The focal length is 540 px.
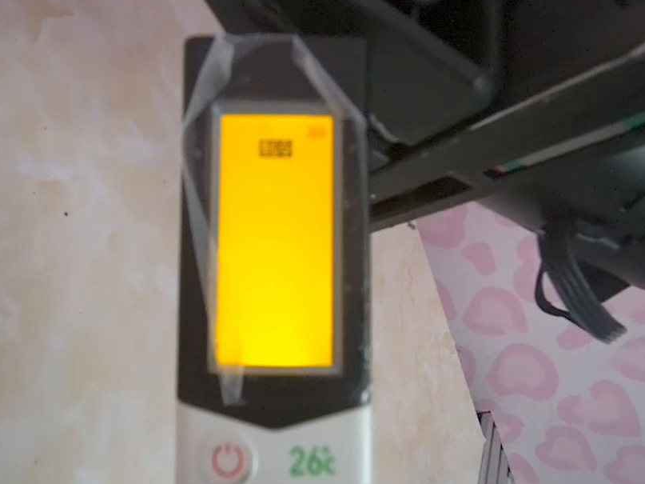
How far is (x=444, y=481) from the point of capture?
45.4 cm

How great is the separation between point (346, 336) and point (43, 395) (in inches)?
4.75

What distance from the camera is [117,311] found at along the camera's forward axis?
18.8 cm

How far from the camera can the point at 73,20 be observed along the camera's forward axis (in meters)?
0.21

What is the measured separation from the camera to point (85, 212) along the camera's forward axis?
0.613 feet

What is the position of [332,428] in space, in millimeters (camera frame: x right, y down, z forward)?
(1, 25, 76)

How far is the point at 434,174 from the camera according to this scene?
0.381 feet

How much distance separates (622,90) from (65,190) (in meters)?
0.17

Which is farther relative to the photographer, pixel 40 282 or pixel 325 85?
pixel 40 282

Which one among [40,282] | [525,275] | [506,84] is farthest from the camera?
[525,275]

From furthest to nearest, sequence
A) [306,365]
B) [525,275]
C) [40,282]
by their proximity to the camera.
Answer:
[525,275]
[40,282]
[306,365]

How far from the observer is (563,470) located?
2.128 ft

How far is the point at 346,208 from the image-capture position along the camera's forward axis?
8.2cm

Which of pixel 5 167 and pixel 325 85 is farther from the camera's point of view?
pixel 5 167

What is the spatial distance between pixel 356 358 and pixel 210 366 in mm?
21

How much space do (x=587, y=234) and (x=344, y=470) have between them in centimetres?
9.8

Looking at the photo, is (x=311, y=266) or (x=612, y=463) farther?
(x=612, y=463)

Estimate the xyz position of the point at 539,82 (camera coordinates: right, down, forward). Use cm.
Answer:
(3.4, -2.4, 9.3)

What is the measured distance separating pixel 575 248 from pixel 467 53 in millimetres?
73

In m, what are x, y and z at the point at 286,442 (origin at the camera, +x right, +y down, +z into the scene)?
(-0.006, 0.027, 0.075)

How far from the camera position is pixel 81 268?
0.584 ft

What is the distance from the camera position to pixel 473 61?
3.82 inches

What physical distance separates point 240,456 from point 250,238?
0.097ft
